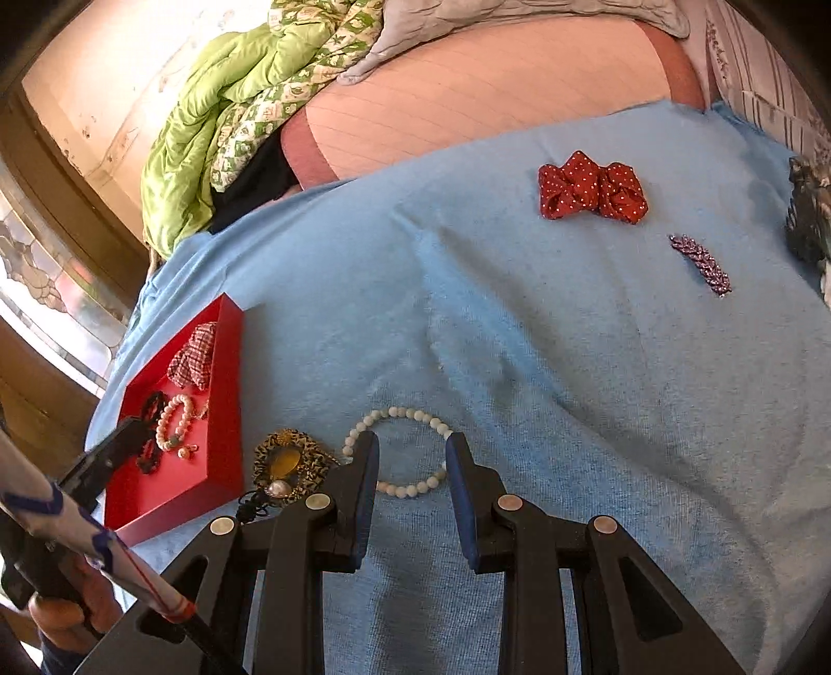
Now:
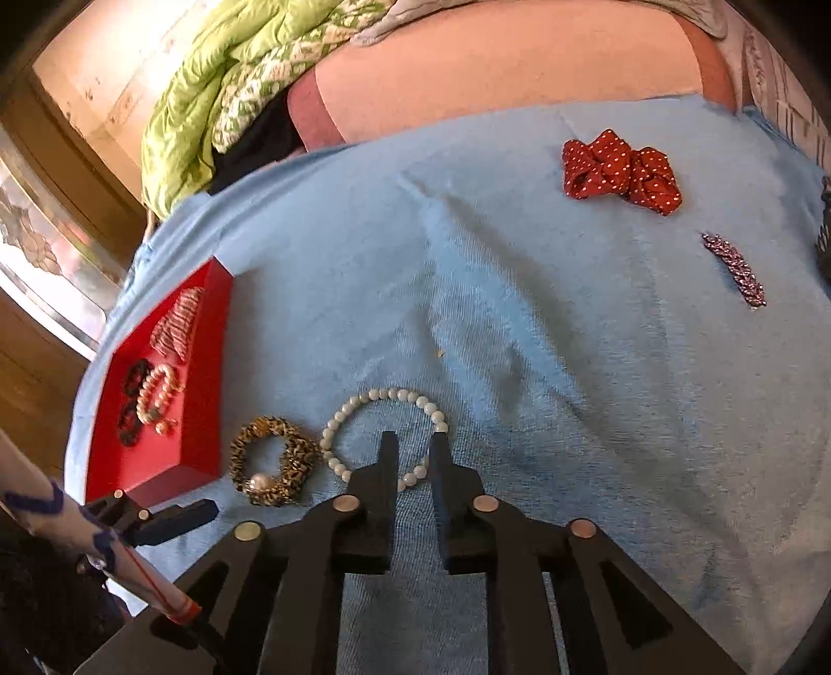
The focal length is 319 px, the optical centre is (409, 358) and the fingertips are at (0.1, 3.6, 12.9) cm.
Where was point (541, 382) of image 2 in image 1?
[529, 382]
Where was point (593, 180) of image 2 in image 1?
[565, 201]
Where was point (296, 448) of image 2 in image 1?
[314, 462]
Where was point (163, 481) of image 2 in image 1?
[188, 500]
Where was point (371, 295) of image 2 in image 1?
[374, 321]
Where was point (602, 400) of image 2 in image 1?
[584, 392]
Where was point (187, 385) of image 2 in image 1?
[208, 411]
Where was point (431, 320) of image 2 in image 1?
[431, 338]
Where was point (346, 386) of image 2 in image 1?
[359, 402]
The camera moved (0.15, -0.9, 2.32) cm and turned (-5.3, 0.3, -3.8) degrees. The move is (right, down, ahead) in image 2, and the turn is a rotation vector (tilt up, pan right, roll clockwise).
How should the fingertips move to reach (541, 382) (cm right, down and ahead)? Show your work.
Same point in image 1: (529, 382)
Lens distortion: small
With the camera's turn undone = (529, 382) rotated by (5.3, -0.3, 3.8) degrees = (526, 360)
Disparity in y = 360 - 382 = -22 px
Pixels from centre = 360 - 358 = 2 px
Depth = (focal length * move down - pixels from centre * move ahead) / disparity = (319 * (-0.9) - 2 * 2.32) / (-22) = (-287.1 - 4.64) / (-22) = -291.74 / (-22) = 13.3 cm
Right of the camera ~ 5.8 cm
Down from the camera ~ 1.1 cm
Offset = (right, down, depth) - fingertips = (5.8, 1.1, 13.3) - (0.1, 3.6, 12.9) = (5.7, -2.5, 0.4) cm
Between the fingers? no
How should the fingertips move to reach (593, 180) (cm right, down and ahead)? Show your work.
Same point in image 1: (565, 201)
Lens distortion: too large to triangulate
Depth ~ 15.9 cm
Right of the camera ~ 12.0 cm
Down from the camera ~ -11.6 cm
Offset = (right, down, depth) - fingertips = (12.0, -11.6, 15.9) - (0.1, 3.6, 12.9) = (11.9, -15.2, 3.0) cm
Between the fingers? no
